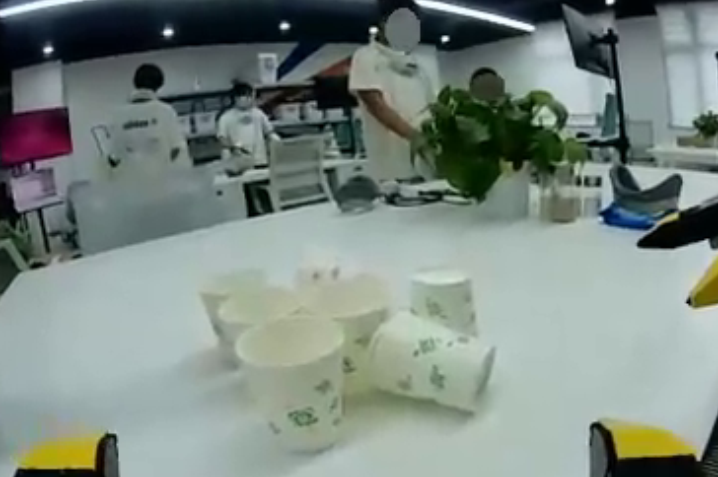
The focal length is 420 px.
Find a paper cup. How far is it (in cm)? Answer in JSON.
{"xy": [298, 403], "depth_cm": 25.5}
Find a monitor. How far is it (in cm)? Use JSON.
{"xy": [32, 136], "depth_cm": 268.2}
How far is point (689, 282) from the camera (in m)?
0.432
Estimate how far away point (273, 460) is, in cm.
26.7
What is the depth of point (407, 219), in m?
1.019
